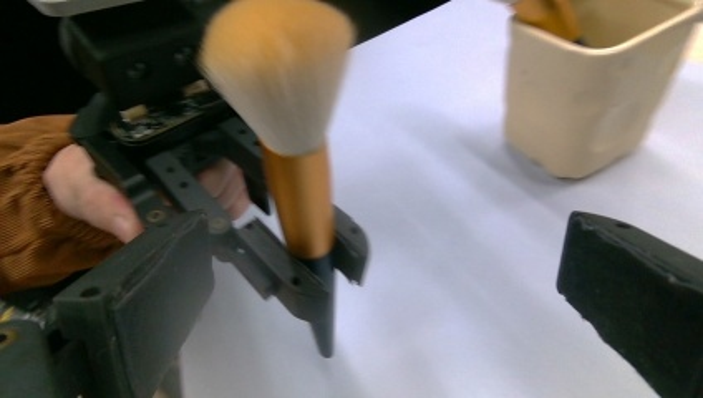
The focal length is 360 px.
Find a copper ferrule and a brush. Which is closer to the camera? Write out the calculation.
Copper ferrule: at (299, 181), depth ≈ 9.9 cm
Brush: at (277, 42), depth ≈ 6.5 cm
Comparison: 6.5 < 9.9
Answer: brush
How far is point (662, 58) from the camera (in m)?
0.21
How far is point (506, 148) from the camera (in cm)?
31.0
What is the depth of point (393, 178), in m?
0.32
